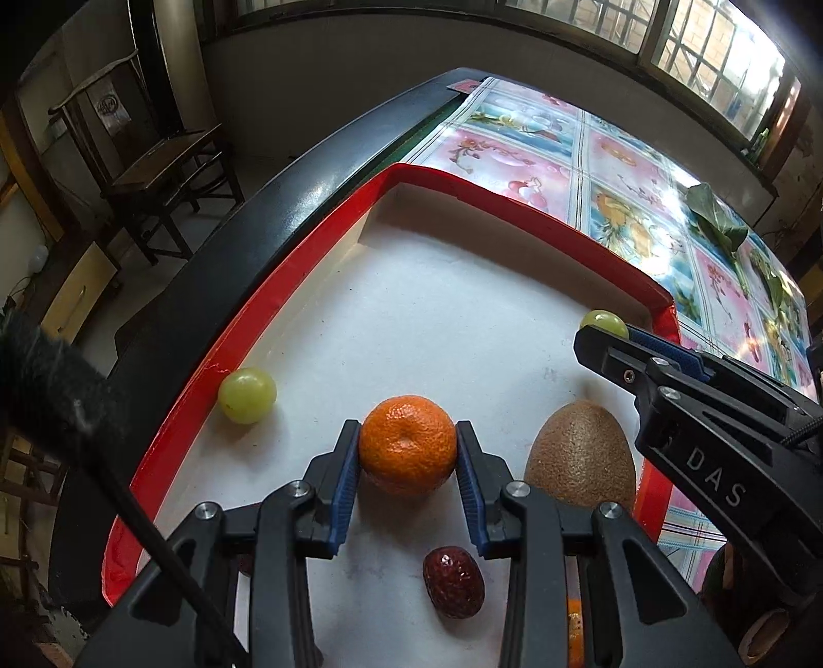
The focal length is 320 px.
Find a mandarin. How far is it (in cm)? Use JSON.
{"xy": [407, 446], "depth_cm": 10.0}
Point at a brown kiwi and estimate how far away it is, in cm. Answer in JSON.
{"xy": [581, 462], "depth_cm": 9.3}
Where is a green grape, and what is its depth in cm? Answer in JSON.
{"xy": [247, 393], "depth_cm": 11.5}
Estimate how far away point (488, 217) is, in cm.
17.8
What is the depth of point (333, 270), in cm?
16.6
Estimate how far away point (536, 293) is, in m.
0.170
